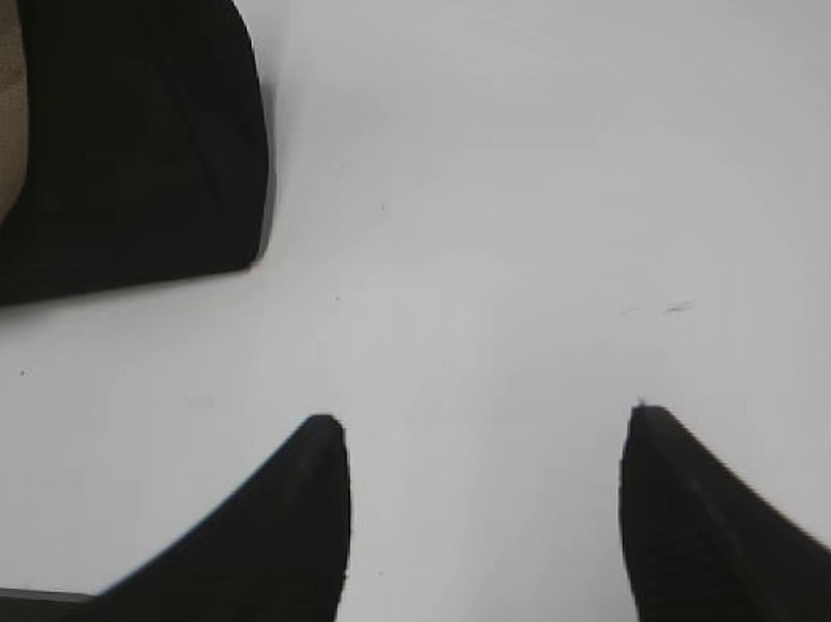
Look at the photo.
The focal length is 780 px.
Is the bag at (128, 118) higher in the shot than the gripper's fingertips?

Yes.

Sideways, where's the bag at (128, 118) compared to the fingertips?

Around 15.8 centimeters left.

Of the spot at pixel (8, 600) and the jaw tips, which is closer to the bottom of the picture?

The spot at pixel (8, 600) is nearer the bottom of the picture than the jaw tips.

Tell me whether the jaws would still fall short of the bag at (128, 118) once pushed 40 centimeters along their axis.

no

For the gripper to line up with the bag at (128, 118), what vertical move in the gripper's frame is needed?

The bag at (128, 118) is 0.6 centimeters up.

